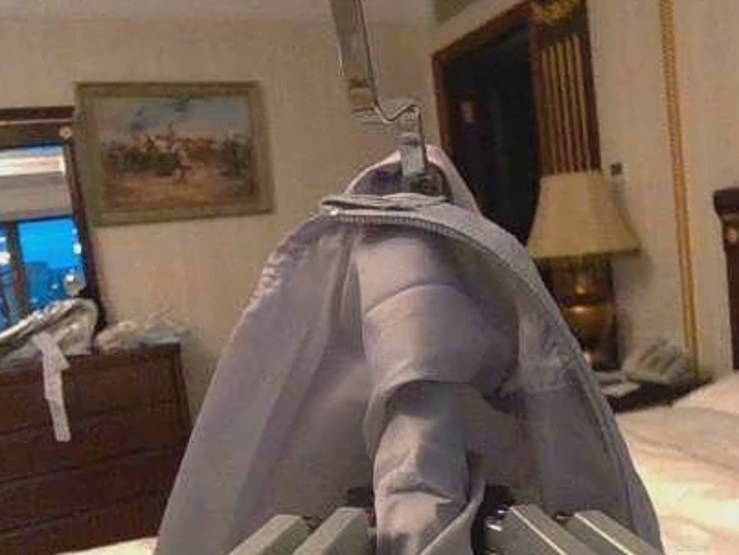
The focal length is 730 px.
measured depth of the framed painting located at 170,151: 331 centimeters
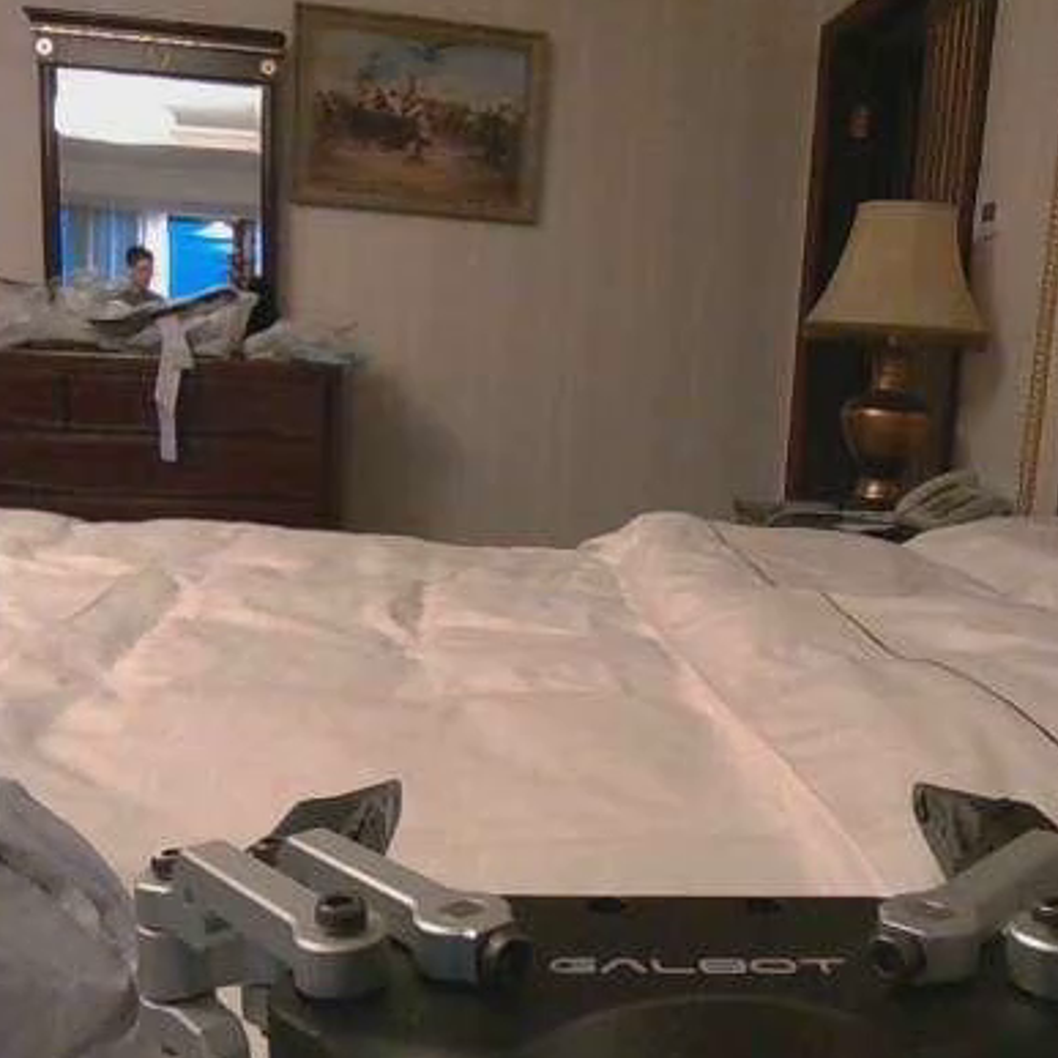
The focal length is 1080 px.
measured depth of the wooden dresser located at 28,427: 304 centimeters
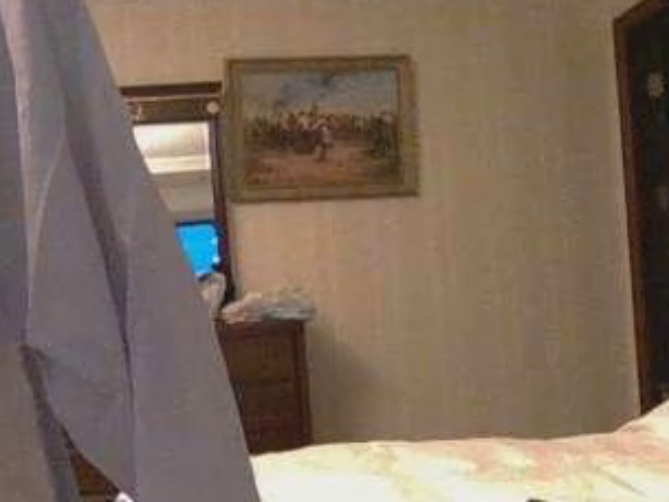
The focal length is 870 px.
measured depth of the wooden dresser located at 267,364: 328 centimeters
